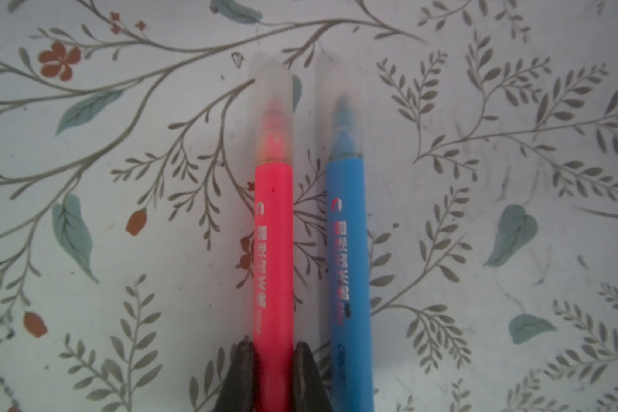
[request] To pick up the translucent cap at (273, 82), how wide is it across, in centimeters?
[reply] 1.6 centimeters or so.
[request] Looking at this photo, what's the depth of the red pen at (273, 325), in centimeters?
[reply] Depth: 8.6 centimeters.
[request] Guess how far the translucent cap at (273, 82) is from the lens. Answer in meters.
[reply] About 0.106 meters.
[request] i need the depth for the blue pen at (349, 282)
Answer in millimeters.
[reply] Roughly 92 millimeters.
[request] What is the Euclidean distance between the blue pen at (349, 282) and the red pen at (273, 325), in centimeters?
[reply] Roughly 3.1 centimeters in a straight line.
